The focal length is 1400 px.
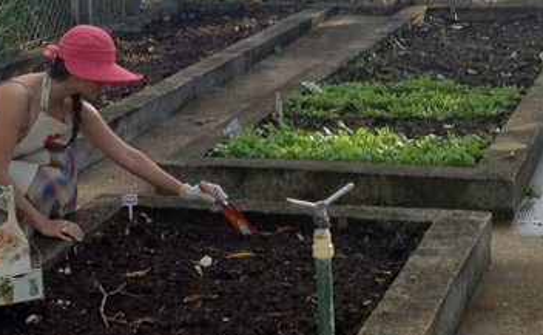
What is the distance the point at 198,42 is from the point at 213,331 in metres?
6.95

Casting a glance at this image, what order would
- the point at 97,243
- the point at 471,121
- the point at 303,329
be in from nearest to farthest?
the point at 303,329, the point at 97,243, the point at 471,121

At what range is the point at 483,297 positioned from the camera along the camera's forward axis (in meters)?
5.93

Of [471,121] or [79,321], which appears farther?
[471,121]

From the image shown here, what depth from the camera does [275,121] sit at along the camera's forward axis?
8.76 metres

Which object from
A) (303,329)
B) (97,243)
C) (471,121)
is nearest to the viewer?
(303,329)

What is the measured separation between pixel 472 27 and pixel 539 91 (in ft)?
11.6

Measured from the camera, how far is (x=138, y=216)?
654 centimetres

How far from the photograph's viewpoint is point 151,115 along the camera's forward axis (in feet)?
30.7

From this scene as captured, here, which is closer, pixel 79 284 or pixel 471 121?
pixel 79 284

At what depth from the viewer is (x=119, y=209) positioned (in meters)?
6.54

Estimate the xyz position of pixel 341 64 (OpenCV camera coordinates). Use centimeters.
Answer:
(53, -78, 1048)

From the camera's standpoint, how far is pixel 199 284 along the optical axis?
18.9 ft

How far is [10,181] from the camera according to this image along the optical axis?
5.76 m

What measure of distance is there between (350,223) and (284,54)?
18.5ft

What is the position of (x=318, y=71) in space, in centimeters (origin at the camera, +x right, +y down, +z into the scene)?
(34, -70, 1020)

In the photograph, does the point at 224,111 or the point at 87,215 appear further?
the point at 224,111

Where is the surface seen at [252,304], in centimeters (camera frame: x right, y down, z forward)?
(-8, 54, 551)

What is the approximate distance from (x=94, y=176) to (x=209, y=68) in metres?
2.58

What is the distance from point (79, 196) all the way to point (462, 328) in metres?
2.77

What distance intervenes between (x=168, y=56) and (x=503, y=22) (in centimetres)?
343

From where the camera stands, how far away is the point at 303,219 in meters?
6.38

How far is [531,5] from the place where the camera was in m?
13.4
